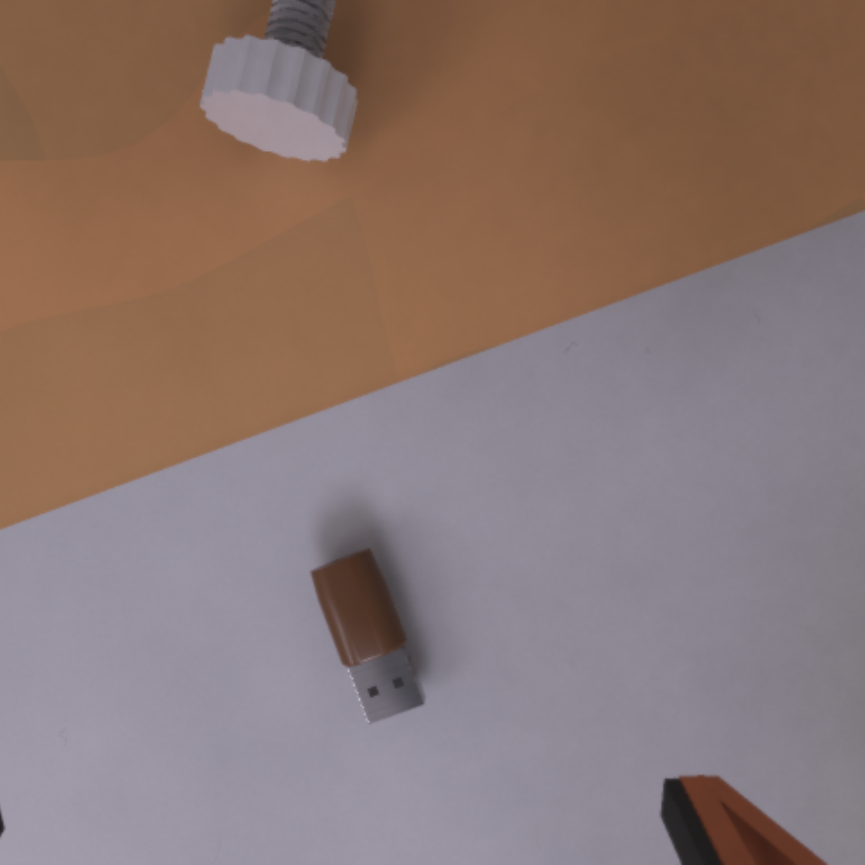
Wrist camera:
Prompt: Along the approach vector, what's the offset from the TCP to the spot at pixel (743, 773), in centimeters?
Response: 4.4 centimeters

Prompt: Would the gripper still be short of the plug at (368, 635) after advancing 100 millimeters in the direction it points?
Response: nope

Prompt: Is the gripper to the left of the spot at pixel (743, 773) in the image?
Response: yep

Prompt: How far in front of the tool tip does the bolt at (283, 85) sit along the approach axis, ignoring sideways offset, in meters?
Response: 0.070 meters

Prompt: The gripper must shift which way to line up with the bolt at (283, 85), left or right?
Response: left

